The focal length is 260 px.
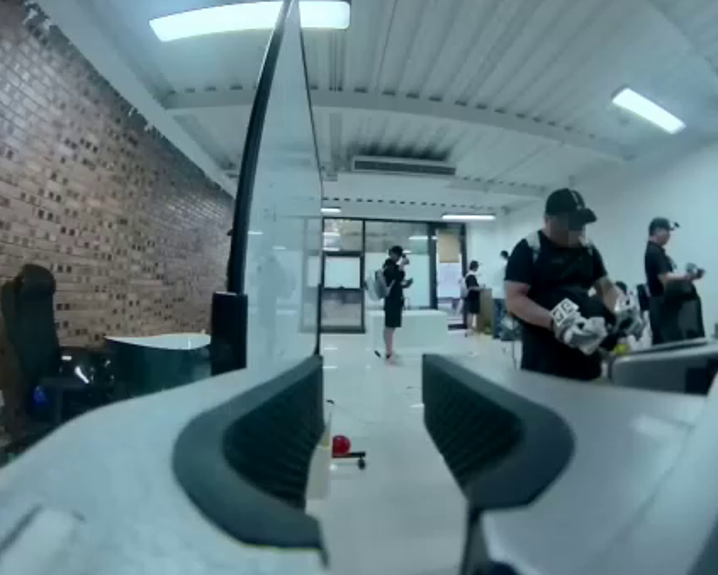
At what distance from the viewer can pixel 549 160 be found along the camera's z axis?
8.491ft

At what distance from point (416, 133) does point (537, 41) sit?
142.3 centimetres

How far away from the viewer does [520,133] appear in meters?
1.910

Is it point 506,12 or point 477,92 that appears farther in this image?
point 477,92

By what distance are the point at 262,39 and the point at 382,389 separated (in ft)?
10.075

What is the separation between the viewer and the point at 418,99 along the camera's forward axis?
1.771 meters

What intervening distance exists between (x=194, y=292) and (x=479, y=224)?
160.24 inches

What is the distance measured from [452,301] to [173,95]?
13.732 ft

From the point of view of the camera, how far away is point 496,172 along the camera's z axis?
3.029 metres

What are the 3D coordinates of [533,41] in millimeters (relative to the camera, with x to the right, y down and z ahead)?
(1242, -1612, 1027)

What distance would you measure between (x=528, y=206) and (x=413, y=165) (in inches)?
87.89

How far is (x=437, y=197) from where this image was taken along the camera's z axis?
3.394 m

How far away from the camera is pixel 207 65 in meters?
1.296

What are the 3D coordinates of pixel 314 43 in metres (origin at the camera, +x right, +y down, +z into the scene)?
(-0.308, -1.630, 1.219)

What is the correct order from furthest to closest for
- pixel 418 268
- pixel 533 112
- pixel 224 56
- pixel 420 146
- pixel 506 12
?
pixel 418 268 → pixel 420 146 → pixel 533 112 → pixel 224 56 → pixel 506 12

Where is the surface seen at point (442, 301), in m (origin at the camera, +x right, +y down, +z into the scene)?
(1.222, 0.222, 3.724)

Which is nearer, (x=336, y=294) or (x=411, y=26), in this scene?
(x=411, y=26)

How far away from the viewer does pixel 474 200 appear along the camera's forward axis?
3.459m

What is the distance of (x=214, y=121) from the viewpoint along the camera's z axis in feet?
6.288

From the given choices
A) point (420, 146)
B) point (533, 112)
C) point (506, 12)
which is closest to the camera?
point (506, 12)

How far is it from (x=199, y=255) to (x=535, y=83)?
366.9 centimetres

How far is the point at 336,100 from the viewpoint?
1.713 m

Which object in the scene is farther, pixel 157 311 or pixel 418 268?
pixel 418 268
